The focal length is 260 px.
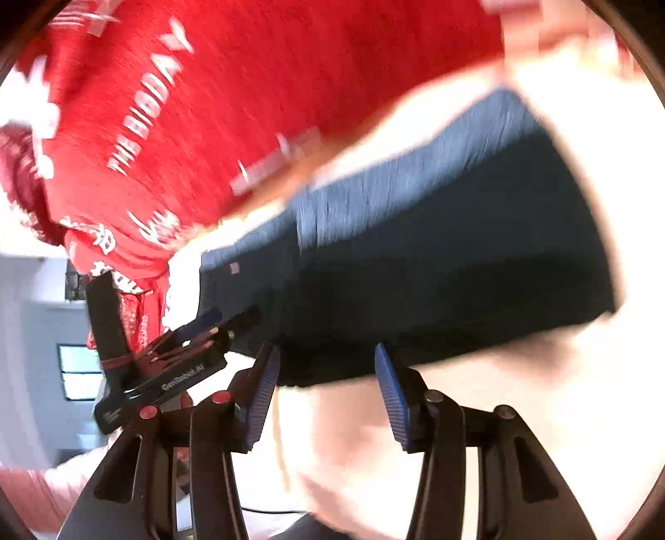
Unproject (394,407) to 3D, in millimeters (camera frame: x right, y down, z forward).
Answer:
(23, 44, 80)

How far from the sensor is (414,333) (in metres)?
0.186

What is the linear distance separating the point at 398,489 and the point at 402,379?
182 mm

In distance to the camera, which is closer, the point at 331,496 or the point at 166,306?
the point at 331,496

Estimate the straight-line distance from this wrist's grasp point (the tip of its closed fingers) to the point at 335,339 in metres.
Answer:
0.108

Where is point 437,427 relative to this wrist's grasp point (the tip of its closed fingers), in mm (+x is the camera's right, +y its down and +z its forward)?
(29, 5, -70)

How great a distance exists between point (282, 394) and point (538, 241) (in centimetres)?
32.0

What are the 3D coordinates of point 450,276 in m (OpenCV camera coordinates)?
(0.089, -0.003, 0.174)

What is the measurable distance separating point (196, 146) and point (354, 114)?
20.6cm

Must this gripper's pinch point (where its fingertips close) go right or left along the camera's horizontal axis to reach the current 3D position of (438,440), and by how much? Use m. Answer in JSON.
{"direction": "right", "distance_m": 0.028}

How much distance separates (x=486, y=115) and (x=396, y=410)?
0.230 m

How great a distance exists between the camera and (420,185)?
0.649 feet

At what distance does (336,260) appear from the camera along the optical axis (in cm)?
24.7

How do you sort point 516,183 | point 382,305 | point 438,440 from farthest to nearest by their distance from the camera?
point 382,305, point 516,183, point 438,440

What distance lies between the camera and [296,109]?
8.30 inches

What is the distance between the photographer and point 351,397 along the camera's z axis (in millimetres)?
227

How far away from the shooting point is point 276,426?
1.018 feet

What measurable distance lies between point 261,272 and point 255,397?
26.9cm

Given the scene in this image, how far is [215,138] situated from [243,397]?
29.8 centimetres

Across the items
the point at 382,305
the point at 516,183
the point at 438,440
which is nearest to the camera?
the point at 438,440

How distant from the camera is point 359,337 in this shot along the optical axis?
0.718ft

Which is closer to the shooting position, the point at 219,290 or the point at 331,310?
the point at 331,310

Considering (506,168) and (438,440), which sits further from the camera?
(506,168)

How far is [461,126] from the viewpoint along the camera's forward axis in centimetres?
17.3

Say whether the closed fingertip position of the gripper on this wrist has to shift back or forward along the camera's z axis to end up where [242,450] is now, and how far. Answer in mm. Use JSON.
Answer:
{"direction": "back", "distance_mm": 68}

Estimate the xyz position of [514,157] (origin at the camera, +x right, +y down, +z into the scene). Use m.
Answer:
(0.143, -0.095, 0.142)

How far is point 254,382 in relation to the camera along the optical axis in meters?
0.088
